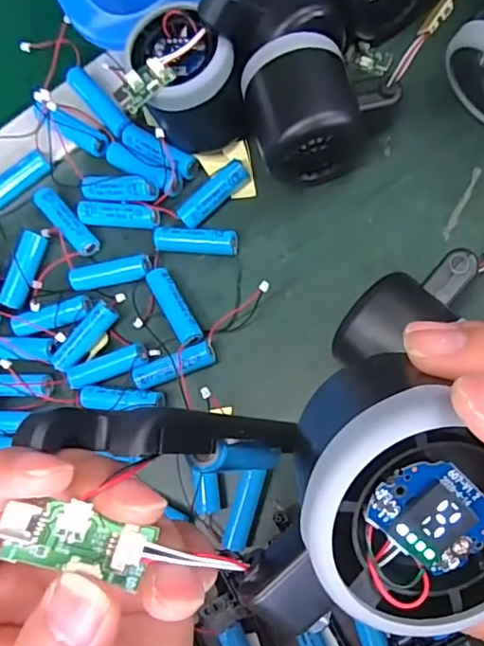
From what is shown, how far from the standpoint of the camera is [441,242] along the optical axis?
1.021ft

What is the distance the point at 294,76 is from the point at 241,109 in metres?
0.036

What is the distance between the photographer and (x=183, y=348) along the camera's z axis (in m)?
0.333

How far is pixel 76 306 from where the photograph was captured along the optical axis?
359 millimetres

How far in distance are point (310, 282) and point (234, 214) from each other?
6.6 cm

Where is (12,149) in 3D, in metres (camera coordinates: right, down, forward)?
(-0.144, -0.108, 0.405)

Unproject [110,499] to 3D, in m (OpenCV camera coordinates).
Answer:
(-0.029, 0.041, 0.125)

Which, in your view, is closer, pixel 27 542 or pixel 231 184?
pixel 27 542

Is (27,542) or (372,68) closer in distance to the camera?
(27,542)

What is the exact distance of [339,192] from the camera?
0.337 meters

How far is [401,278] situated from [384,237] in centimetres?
6.2

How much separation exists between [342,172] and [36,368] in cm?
22.2

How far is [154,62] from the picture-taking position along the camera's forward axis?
1.021 feet

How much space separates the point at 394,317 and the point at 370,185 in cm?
10.5

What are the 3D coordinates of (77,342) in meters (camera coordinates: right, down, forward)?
(-0.097, 0.015, 0.355)

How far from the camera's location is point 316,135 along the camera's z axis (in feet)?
0.992

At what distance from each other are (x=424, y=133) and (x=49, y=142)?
235mm

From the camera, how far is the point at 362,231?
0.328 meters

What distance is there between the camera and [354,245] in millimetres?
327

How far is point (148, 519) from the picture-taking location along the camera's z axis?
12.4 cm
